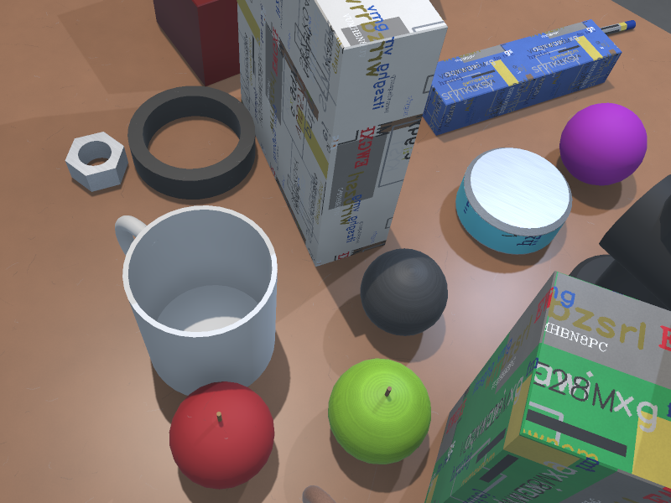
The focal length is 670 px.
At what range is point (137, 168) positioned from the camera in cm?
52.2

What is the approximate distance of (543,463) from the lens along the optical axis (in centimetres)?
26.0

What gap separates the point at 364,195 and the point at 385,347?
11.0 centimetres

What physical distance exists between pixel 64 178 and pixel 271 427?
0.268 metres

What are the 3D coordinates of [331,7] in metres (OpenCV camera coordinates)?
(-0.002, -0.123, 0.336)

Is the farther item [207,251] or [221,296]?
[221,296]

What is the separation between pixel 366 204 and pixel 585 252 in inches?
7.71

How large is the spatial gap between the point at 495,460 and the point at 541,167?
1.007ft

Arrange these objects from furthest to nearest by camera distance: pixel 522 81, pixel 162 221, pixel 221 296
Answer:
pixel 522 81 > pixel 221 296 > pixel 162 221

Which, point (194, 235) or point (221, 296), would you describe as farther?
point (221, 296)

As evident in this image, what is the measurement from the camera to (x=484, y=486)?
12.09 inches

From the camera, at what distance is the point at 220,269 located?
1.505 ft

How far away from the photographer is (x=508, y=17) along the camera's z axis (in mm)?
672

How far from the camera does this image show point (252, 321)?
0.369 m

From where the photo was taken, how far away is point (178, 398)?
1.432 ft

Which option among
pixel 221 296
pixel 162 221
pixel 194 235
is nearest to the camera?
pixel 162 221

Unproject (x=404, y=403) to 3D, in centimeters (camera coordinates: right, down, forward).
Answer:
(4.0, 8.9, 38.9)

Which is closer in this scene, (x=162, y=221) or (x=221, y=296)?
(x=162, y=221)

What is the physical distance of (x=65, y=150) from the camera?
0.534 metres

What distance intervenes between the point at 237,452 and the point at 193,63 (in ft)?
1.165

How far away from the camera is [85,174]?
498mm

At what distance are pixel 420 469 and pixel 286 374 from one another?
0.353ft

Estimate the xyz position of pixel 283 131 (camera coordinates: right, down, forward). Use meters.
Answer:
(-0.037, -0.085, 0.471)
